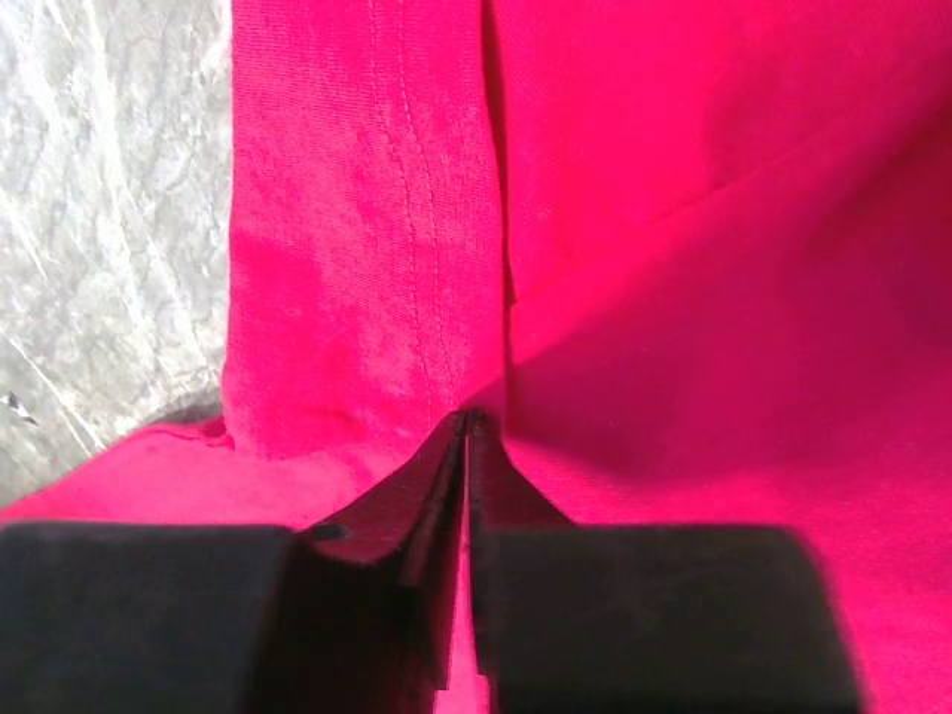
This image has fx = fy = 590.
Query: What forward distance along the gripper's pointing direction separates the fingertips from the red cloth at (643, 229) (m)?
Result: Estimated 0.007 metres.
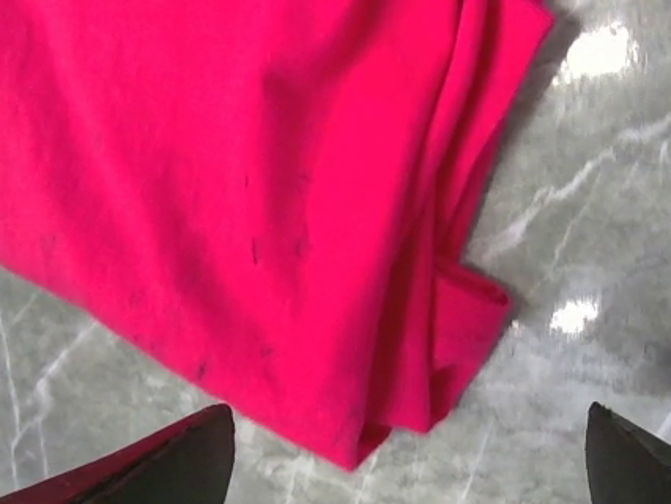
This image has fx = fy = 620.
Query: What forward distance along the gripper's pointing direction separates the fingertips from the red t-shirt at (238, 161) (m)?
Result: Estimated 0.058 metres.
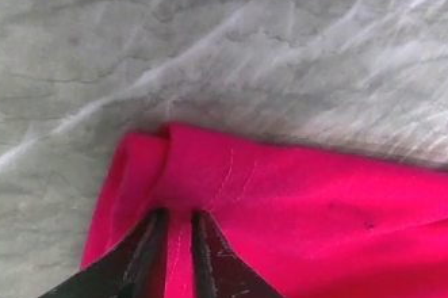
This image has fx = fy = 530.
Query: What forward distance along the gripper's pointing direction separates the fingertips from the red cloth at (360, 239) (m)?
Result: Estimated 0.008 metres.
